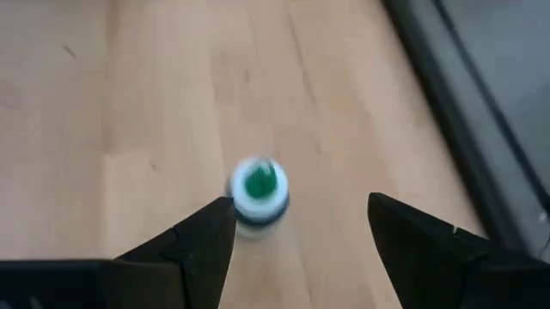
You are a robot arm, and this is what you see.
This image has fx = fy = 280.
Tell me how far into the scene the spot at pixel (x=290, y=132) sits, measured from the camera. 0.263 m
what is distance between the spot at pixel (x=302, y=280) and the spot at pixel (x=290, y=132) 0.128 m
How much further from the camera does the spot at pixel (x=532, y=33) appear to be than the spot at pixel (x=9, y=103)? 0.129 m
